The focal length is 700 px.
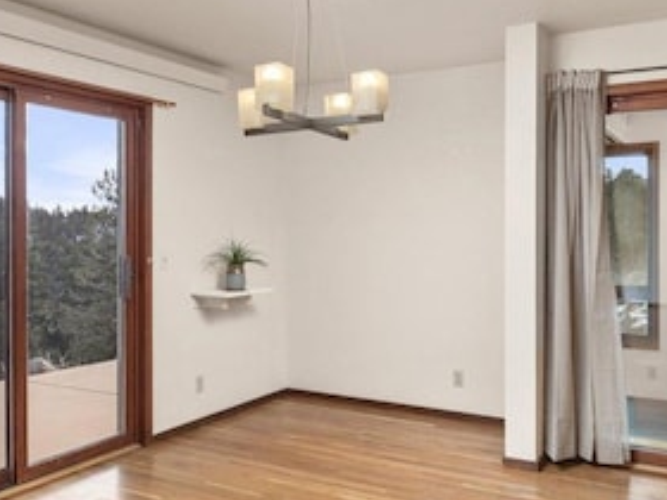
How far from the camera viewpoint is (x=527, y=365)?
4343 millimetres

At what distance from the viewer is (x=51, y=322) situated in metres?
4.20

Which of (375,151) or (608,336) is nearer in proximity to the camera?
(608,336)

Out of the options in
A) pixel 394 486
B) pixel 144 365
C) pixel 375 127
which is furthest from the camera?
pixel 375 127

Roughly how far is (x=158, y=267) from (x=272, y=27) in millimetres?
1809

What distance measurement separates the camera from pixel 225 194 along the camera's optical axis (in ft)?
18.3

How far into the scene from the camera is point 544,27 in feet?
14.4

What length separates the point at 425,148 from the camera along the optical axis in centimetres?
562

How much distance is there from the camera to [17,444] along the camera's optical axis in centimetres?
392

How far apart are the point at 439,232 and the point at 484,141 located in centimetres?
78

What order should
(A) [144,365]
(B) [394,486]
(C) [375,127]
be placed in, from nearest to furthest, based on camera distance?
(B) [394,486]
(A) [144,365]
(C) [375,127]

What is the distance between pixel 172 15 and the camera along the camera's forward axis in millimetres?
4203

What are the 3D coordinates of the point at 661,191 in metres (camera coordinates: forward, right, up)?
(4.39, 2.04, 0.36)

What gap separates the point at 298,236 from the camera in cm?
624

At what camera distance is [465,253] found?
5.45m

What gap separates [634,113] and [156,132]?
3.16m

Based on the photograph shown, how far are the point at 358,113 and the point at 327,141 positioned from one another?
281 centimetres

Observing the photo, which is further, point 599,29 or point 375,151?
point 375,151

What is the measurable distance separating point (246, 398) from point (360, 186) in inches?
79.6

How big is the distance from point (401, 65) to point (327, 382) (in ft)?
8.93

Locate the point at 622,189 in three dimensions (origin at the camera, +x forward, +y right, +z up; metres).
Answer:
(4.48, 1.85, 0.38)

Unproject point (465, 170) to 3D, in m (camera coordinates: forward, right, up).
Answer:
(5.44, 1.02, 0.61)
